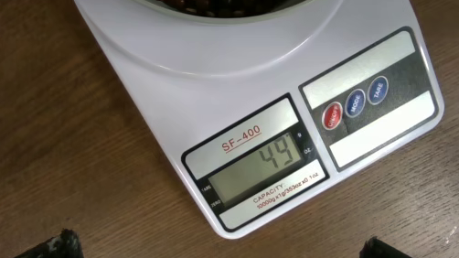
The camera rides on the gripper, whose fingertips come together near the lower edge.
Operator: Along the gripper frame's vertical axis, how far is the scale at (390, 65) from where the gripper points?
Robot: Up by 0.042 meters.
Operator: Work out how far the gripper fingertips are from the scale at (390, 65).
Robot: About 0.137 meters.
